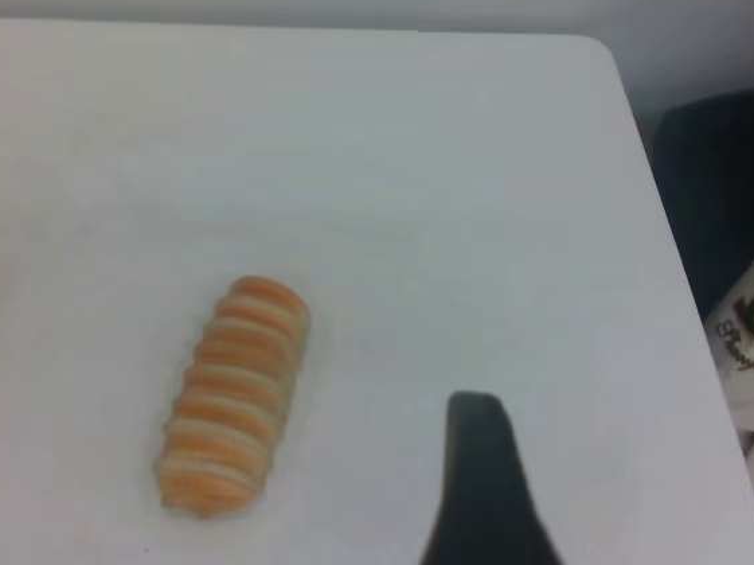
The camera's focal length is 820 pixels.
### Distance of the bread from the lens (centimeters)?
The bread has a depth from the camera of 44.9cm.

### Hey, how wide's the bread (centimeters)?
Side to side, the width of the bread is about 6.2cm.

### The bread length (centimeters)?
At full length, the bread measures close to 14.1cm.

